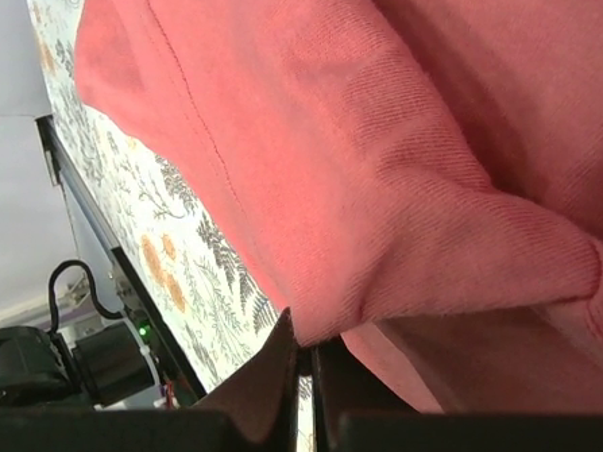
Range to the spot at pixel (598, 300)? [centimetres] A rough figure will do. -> The depth is 8 cm.
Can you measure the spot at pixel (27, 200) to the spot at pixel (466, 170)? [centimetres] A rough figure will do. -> Roughly 66 cm.
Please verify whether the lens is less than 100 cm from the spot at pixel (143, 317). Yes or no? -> Yes
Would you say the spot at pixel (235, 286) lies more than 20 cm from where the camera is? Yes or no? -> Yes
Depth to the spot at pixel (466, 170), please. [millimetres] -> Around 91 mm.
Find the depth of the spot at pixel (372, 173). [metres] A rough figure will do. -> Close to 0.09 m.
